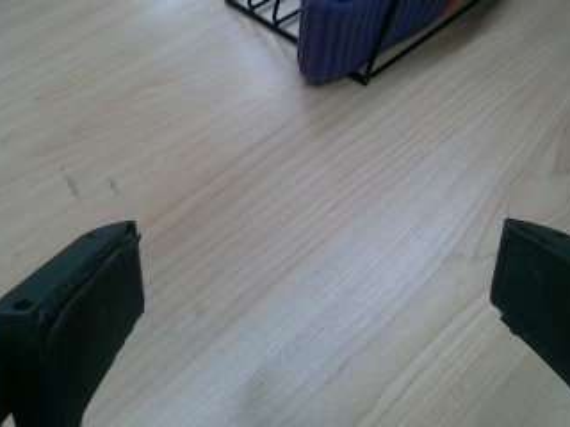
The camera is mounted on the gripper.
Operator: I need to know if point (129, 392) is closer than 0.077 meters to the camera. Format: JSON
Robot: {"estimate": false}
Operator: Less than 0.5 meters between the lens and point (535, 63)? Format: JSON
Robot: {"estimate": true}
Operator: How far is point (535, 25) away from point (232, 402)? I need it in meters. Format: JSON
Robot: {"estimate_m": 0.311}
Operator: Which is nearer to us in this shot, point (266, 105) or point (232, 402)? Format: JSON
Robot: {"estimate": "point (232, 402)"}
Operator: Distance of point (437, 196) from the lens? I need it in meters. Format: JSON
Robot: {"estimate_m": 0.207}
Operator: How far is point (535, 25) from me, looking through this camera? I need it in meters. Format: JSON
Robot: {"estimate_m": 0.274}
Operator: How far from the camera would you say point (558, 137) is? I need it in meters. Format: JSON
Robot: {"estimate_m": 0.220}
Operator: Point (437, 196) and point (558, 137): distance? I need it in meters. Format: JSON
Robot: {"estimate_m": 0.082}
